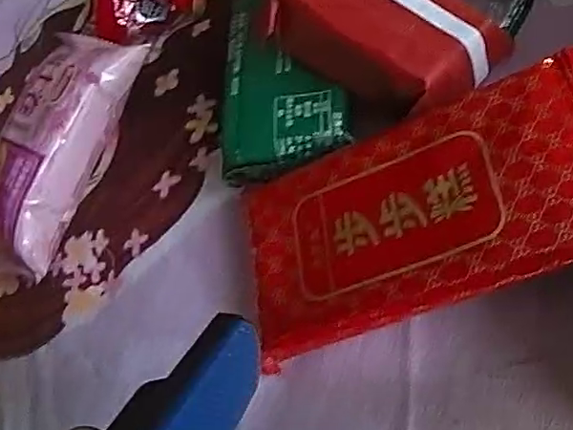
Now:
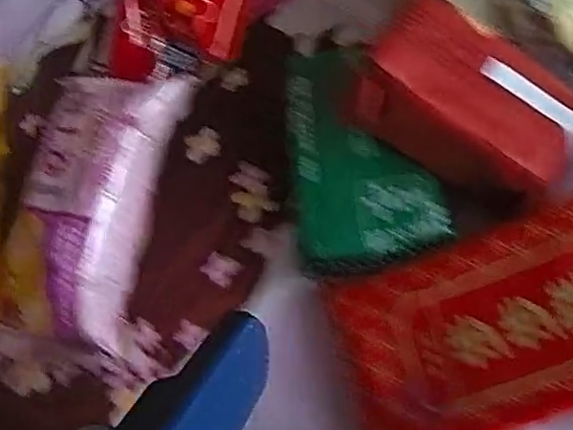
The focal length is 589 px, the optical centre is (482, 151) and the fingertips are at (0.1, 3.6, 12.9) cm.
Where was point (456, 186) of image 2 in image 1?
[365, 99]
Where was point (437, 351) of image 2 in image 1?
[322, 243]
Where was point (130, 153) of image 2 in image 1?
[84, 96]
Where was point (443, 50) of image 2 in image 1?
out of view
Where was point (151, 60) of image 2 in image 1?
[126, 12]
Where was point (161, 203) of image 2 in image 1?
[123, 134]
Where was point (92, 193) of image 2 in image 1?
[48, 133]
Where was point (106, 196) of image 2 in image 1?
[59, 136]
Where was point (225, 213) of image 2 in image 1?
[179, 138]
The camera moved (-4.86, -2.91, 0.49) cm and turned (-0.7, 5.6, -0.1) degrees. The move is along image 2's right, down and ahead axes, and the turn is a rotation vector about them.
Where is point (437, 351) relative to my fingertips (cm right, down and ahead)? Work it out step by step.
In image 1: (322, 243)
Lens distortion: small
With the camera's turn undone = (322, 243) rotated by (0.7, -5.6, 0.1) degrees = (258, 238)
Shift in x = 258 − 437 = -179 px
Pixels from centre = 258 − 482 = -224 px
Depth = (focal length × move right − pixels from centre × move ahead) / shift = (589 × (-4.86) − (-224) × 0.49) / (-179) = (-2862.54 − (-109.76)) / (-179) = -2752.78 / (-179) = 15.4 cm
Right of the camera ≈ -1.2 cm
Down from the camera ≈ 5.4 cm
From the fingertips = (right, down, depth) − fingertips = (-1.2, 5.4, 15.4) − (0.1, 3.6, 12.9) = (-1.3, 1.8, 2.5) cm
Between the fingers? no
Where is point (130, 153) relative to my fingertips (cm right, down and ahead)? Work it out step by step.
In image 1: (84, 96)
Lens distortion: too large to triangulate
Depth by eye ≈ 16.5 cm
Right of the camera ≈ -11.3 cm
Down from the camera ≈ 0.0 cm
From the fingertips = (right, down, depth) − fingertips = (-11.3, 0.0, 16.5) − (0.1, 3.6, 12.9) = (-11.4, -3.6, 3.6) cm
Between the fingers? no
